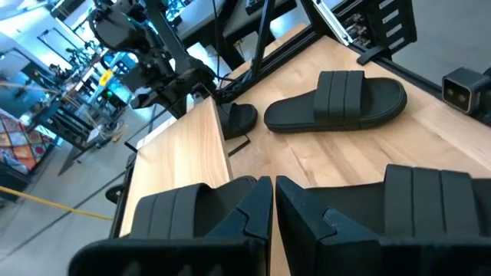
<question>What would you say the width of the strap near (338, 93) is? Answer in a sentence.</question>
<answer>The real width of the strap near (338, 93) is roughly 0.072 m.</answer>
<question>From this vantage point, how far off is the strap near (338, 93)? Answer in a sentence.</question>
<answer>The estimated depth of the strap near (338, 93) from the camera is 0.414 m.</answer>
